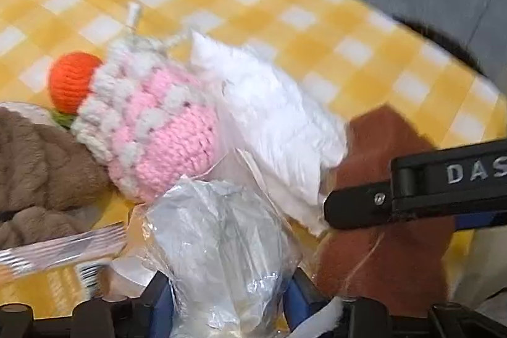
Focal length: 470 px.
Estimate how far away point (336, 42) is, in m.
0.369
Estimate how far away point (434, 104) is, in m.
0.344
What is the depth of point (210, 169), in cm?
22.3
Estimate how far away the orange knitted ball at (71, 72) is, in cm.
29.4
